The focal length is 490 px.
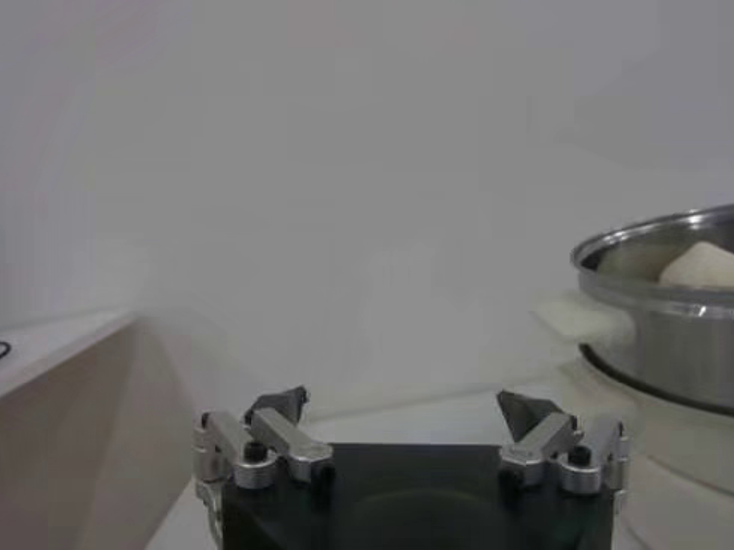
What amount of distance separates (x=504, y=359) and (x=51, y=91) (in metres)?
0.688

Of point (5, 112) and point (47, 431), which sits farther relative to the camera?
point (47, 431)

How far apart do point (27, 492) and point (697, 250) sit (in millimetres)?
935

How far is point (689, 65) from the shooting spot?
584 millimetres

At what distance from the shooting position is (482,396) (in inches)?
25.23

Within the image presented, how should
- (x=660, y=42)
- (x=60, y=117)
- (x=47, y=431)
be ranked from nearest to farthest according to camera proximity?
(x=660, y=42) → (x=60, y=117) → (x=47, y=431)

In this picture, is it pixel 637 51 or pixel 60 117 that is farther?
pixel 60 117

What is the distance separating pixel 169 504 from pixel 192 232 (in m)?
0.407

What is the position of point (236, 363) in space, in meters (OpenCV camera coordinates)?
(-0.179, 0.123, 0.686)

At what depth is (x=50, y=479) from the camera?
2.426 feet

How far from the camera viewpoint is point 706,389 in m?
0.271

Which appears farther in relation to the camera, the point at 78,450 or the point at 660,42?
the point at 78,450

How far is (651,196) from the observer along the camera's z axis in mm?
611

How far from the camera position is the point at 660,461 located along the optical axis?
0.309m

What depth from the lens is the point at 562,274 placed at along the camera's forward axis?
632 mm

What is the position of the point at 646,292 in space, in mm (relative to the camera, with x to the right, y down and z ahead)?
(169, 10, 291)

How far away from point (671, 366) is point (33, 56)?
2.566 feet

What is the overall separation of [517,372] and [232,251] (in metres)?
0.414

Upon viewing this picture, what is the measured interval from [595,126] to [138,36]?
0.584 metres

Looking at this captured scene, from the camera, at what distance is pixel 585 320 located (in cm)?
32.4

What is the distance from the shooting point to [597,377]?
337 mm

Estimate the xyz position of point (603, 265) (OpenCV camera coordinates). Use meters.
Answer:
(0.207, -0.008, 0.423)

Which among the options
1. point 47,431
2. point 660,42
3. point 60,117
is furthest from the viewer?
point 47,431
